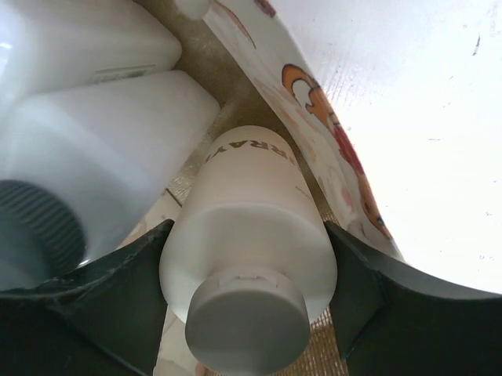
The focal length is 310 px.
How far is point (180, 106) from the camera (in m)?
0.161
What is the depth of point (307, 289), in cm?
10.9
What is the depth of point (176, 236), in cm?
10.6
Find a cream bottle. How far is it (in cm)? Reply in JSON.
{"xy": [247, 235], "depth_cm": 10.1}
